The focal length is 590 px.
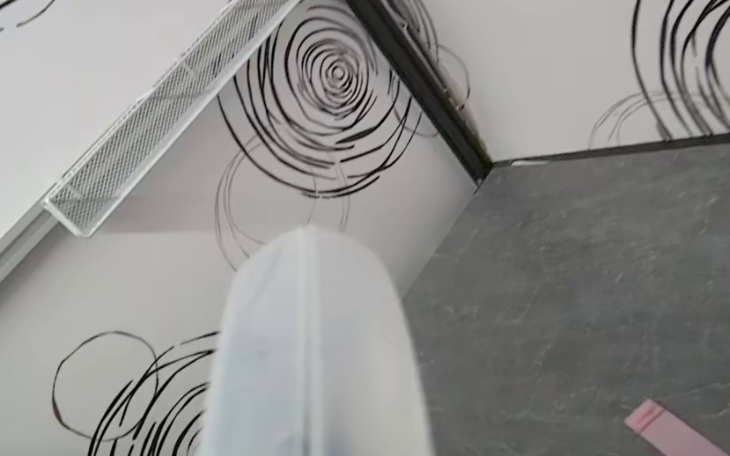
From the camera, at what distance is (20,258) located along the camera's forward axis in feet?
1.921

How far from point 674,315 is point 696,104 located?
0.856 feet

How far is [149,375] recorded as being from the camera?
68.3cm

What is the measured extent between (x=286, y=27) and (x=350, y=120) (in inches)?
5.70

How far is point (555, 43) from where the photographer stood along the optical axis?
73.6 cm

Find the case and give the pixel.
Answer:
(313,450)

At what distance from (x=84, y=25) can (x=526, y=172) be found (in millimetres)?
578

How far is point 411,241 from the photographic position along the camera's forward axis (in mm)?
884

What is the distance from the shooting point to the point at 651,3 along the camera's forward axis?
0.628 m

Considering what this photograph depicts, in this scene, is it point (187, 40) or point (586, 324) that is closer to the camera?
point (586, 324)

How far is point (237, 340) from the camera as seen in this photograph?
75 mm

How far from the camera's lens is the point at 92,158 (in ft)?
1.940

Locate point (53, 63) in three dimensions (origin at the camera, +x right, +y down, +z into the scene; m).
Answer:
(-0.350, -0.172, 0.629)

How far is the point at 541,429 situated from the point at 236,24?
1.695ft

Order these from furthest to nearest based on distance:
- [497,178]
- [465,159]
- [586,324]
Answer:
[465,159] → [497,178] → [586,324]

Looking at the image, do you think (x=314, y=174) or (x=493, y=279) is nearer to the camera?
(x=493, y=279)

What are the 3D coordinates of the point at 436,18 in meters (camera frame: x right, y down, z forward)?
(0.092, -0.268, 0.827)

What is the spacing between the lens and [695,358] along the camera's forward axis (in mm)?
479
